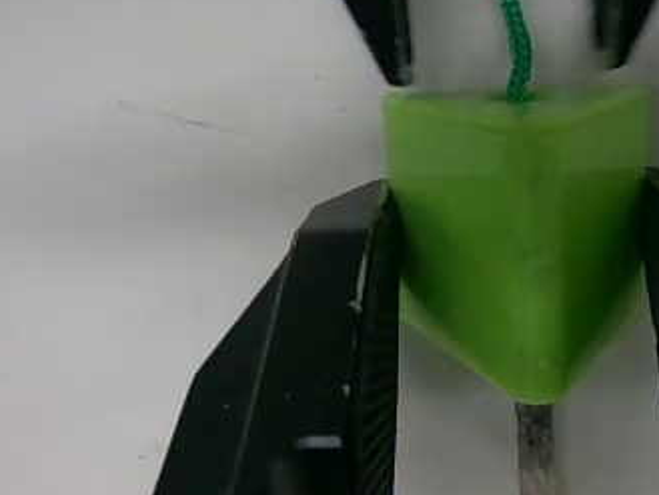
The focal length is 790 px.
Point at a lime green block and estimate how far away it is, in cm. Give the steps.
Position in the image: (515, 197)
Edge pixels: (515, 107), (524, 399)
Apparent size = sqrt((524 - 515)**2 + (399 - 107)**2) = 292 px
Physical size ~ 3.1 cm
Distance = focal length * physical size / apparent size = 790 * 3.1 / 292 = 8.4 cm
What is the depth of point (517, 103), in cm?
8.8
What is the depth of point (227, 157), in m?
0.104
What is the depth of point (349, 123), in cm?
10.3
